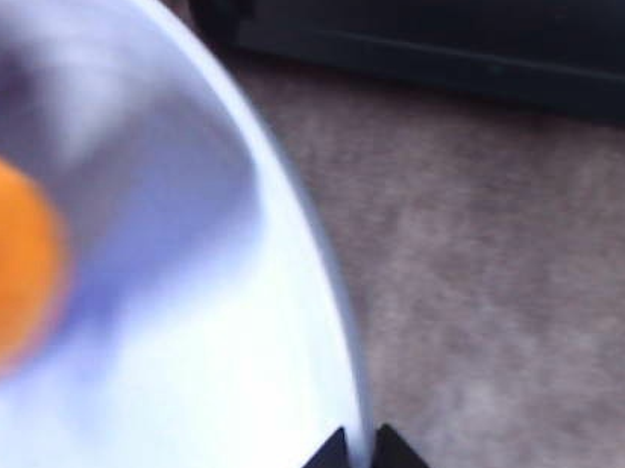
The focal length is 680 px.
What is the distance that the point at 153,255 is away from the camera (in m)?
0.151

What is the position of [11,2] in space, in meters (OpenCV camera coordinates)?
(-0.061, -0.047, 0.148)

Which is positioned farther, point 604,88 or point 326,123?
point 326,123

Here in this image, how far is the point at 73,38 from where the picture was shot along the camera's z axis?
0.486 ft

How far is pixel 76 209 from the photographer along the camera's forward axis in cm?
16.4

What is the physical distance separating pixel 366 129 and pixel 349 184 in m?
0.018

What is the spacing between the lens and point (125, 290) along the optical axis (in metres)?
0.157

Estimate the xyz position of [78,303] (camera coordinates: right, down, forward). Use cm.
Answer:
(-5.5, 1.7, 16.6)

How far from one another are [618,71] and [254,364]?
117 mm

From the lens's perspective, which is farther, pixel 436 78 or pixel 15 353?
pixel 436 78

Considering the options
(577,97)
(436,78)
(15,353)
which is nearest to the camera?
(15,353)

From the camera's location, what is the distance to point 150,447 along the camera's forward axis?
0.152 metres

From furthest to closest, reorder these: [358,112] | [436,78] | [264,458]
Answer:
[358,112], [436,78], [264,458]

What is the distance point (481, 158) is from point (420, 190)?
0.069 feet

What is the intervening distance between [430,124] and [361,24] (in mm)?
41

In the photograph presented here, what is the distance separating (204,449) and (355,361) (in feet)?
0.190

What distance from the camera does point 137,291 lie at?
0.155m

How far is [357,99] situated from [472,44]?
0.042 m

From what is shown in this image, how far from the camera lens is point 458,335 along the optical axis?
196mm

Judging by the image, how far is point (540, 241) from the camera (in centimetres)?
18.3

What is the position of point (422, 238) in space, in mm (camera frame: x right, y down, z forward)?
(33, 1, 205)

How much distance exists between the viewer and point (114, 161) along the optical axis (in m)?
0.155

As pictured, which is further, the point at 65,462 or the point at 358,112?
the point at 358,112
